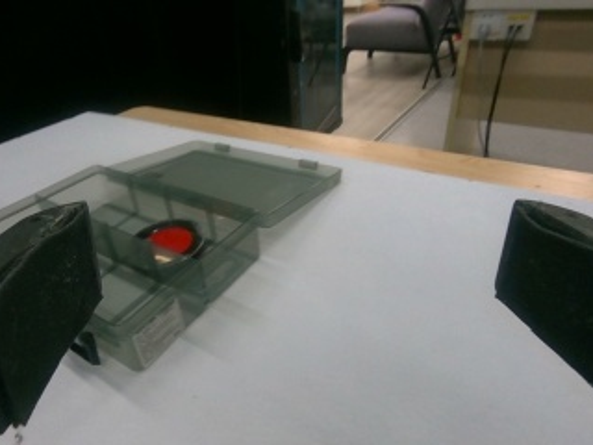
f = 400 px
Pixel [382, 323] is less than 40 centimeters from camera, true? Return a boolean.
true

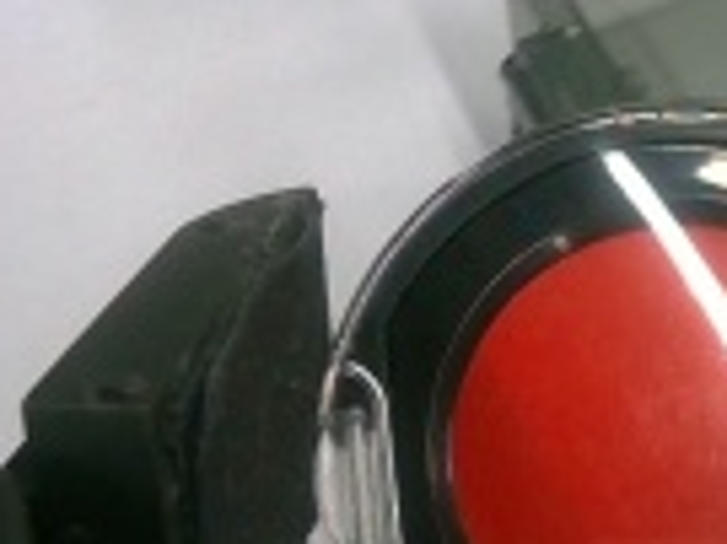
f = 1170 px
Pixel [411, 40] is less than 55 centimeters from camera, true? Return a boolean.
true

